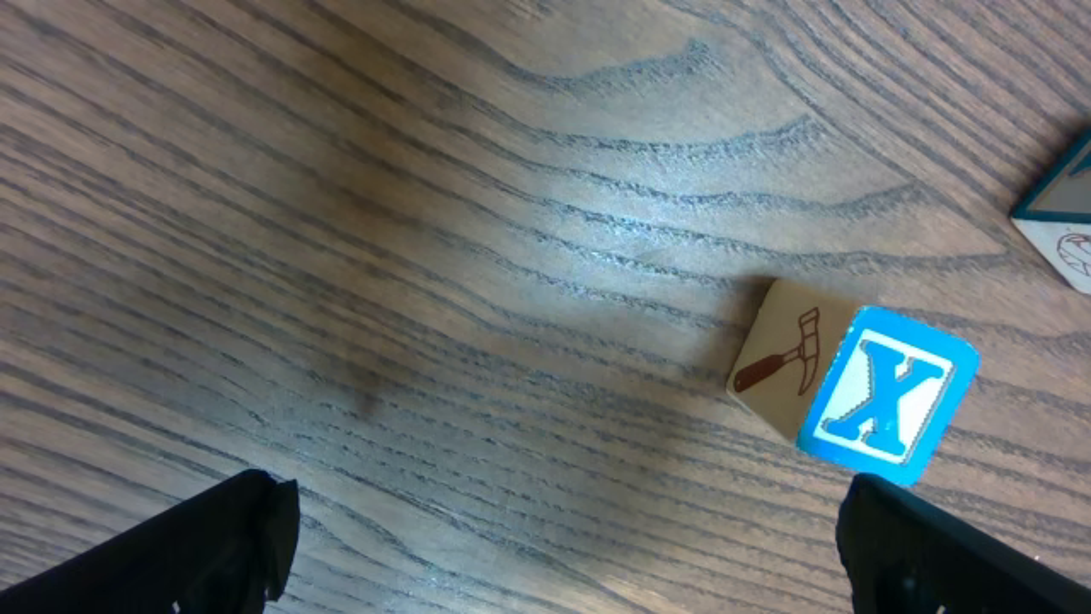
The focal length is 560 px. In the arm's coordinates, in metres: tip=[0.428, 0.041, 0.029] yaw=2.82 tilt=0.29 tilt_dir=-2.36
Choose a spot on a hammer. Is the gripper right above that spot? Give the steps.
Hammer: pixel (756, 372)
Where the gripper would land: (522, 422)
Gap right in the picture ≈ 0.052 m
Gap up in the picture ≈ 0.014 m
Picture right, in the arm's axes = (cos(yaw), sin(yaw)) = (cos(2.82), sin(2.82)) = (-0.949, 0.316)
Picture up, in the arm's axes = (-sin(yaw), cos(yaw)) = (-0.316, -0.949)
Move = gap right × picture right + gap up × picture up = 0.052 × (-0.949, 0.316) + 0.014 × (-0.316, -0.949) = (-0.054, 0.003) m
Target = tip + move = (0.428, 0.041) + (-0.054, 0.003) = (0.374, 0.044) m
Length of the move = √((-0.054)² + 0.003²) = 0.054 m
Lined up (within 0.02 m)? 0.054 ≥ 0.02, so no
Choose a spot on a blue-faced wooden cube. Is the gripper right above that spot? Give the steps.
Blue-faced wooden cube: pixel (849, 374)
Where the gripper would land: (522, 422)
Gap right in the picture ≈ 0.059 m
Gap up in the picture ≈ 0.020 m
Picture right, in the arm's axes = (cos(yaw), sin(yaw)) = (cos(2.82), sin(2.82)) = (-0.949, 0.316)
Picture up, in the arm's axes = (-sin(yaw), cos(yaw)) = (-0.316, -0.949)
Move = gap right × picture right + gap up × picture up = 0.059 × (-0.949, 0.316) + 0.020 × (-0.316, -0.949) = (-0.062, 0.000) m
Target = tip + move = (0.428, 0.041) + (-0.062, 0.000) = (0.366, 0.041) m
Length of the move = √((-0.062)² + 0.000²) = 0.062 m
Lined up (within 0.02 m)? 0.062 ≥ 0.02, so no
